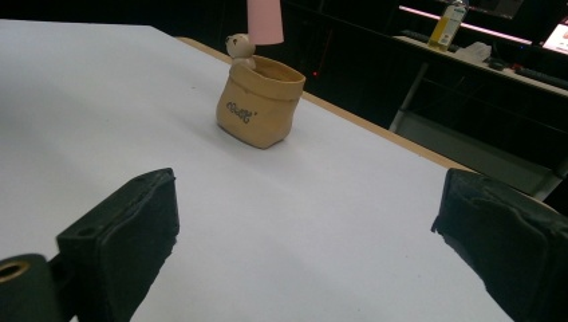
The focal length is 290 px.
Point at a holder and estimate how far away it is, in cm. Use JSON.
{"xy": [259, 110], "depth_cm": 28.8}
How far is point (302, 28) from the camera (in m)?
1.684
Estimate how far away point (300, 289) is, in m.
0.182
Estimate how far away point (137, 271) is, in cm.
6.7
